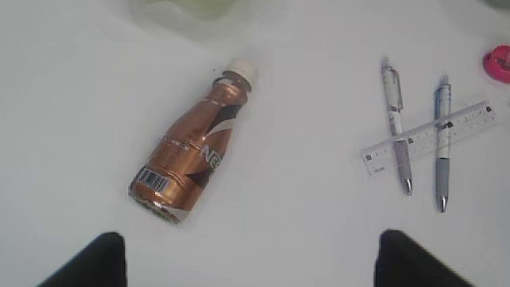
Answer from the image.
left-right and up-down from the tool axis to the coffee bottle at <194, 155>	4.6 centimeters to the left and 9.2 centimeters down
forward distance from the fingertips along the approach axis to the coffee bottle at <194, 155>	28.5 centimeters
